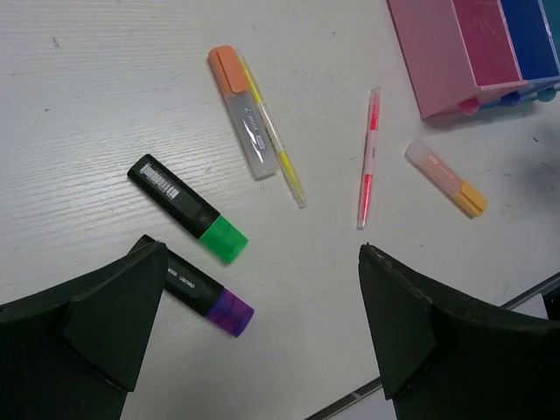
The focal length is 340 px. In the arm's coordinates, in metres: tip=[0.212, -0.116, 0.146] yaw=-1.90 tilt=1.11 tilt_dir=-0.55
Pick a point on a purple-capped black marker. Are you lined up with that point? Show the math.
Purple-capped black marker: at (187, 283)
Going straight down, the gripper lands at: (197, 262)
Gap right in the image ≈ -0.010 m
Gap up in the image ≈ -0.017 m
Image right, in the arm's axes = (cos(yaw), sin(yaw)) = (cos(-1.90), sin(-1.90)) = (-0.323, -0.946)
Image up, in the arm's axes = (-sin(yaw), cos(yaw)) = (0.946, -0.323)
Move = gap right · image right + gap up · image up = -0.010 · (-0.323, -0.946) + (-0.017) · (0.946, -0.323) = (-0.013, 0.015) m
Goal = tip + move = (0.212, -0.116) + (-0.013, 0.015) = (0.199, -0.101) m
Distance to move = √((-0.013)² + 0.015²) = 0.01985 m
Lined up (within 0.02 m)? 0.01985 < 0.02, so yes
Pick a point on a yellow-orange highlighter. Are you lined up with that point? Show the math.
Yellow-orange highlighter: at (471, 201)
Going straight down, the gripper lands at: (197, 262)
Gap right in the image ≈ 0.297 m
Gap up in the image ≈ 0.071 m
Image right, in the arm's axes = (cos(yaw), sin(yaw)) = (cos(-1.90), sin(-1.90)) = (-0.323, -0.946)
Image up, in the arm's axes = (-sin(yaw), cos(yaw)) = (0.946, -0.323)
Move = gap right · image right + gap up · image up = 0.297 · (-0.323, -0.946) + 0.071 · (0.946, -0.323) = (-0.029, -0.304) m
Goal = tip + move = (0.212, -0.116) + (-0.029, -0.304) = (0.183, -0.420) m
Distance to move = √((-0.029)² + (-0.304)²) = 0.305 m
Lined up (within 0.02 m)? 0.305 ≥ 0.02, so no
